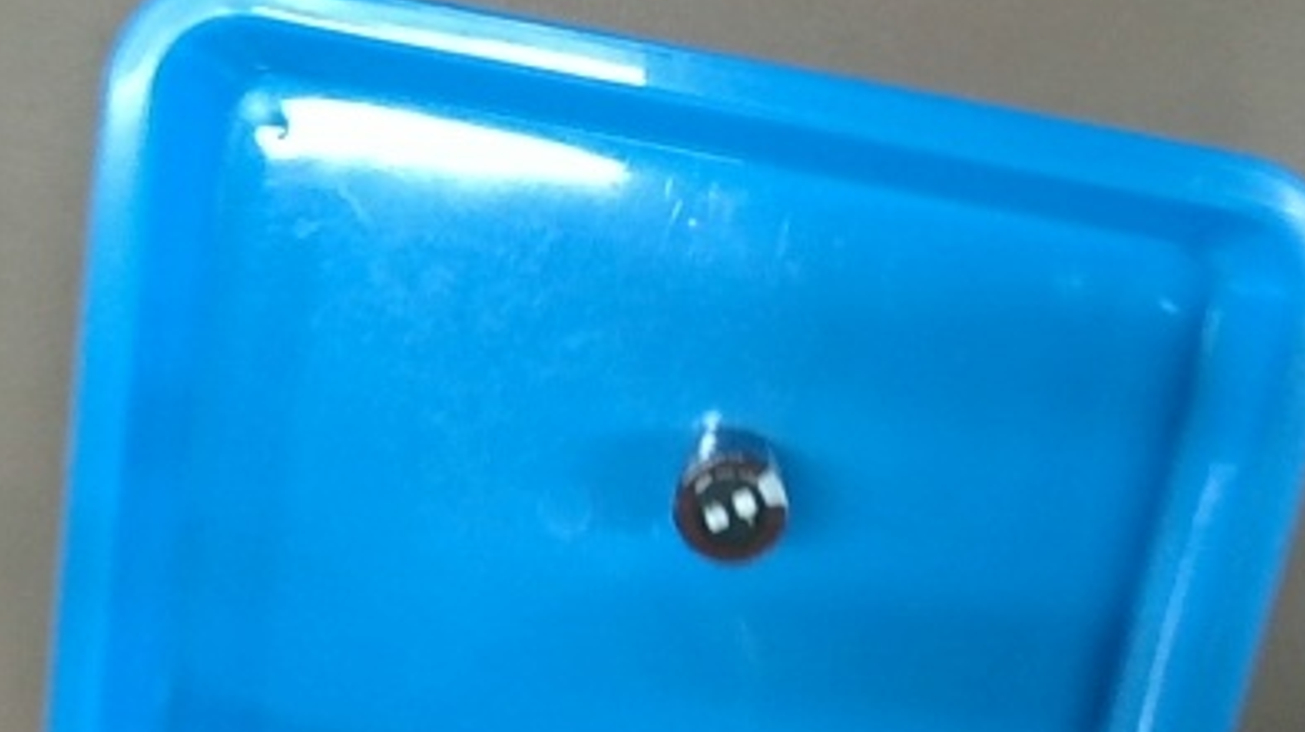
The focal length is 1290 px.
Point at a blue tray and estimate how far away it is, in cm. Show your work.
Location: (276, 664)
Opposite edges: (75, 406), (1260, 630)
Size in pixels = sqrt((1260 - 75)**2 + (630 - 406)**2) = 1206 px
True size ~ 33.6 cm
Depth = focal length * true size / size in pixels = 1290 * 33.6 / 1206 = 35.9 cm
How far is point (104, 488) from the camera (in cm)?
36.0
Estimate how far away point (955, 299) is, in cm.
37.0
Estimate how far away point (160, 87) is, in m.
0.338
